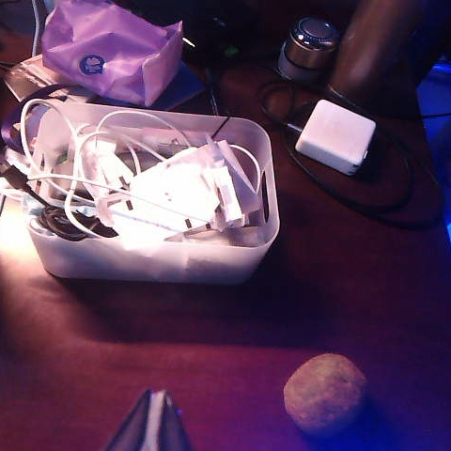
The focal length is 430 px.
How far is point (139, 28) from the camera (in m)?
0.466
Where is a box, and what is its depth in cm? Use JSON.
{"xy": [225, 257], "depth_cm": 38.1}
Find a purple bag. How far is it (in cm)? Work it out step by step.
Location: (124, 56)
Endpoints: (44, 31), (177, 69)
Size in the image = sqrt((177 - 44)^2 + (69 - 31)^2) = 138 px
Actual size: about 15.1 cm
Depth = focal length * actual size / size in the image = 430 * 15.1 / 138 = 47.1 cm
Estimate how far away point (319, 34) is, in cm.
55.2
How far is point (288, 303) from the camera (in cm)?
43.5
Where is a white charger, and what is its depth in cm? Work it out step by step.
Location: (334, 138)
Endpoints: (306, 123), (367, 151)
Size in the image = sqrt((367 - 306)^2 + (151 - 123)^2) = 67 px
Actual size: about 8.0 cm
Depth = focal length * actual size / size in the image = 430 * 8.0 / 67 = 51.3 cm
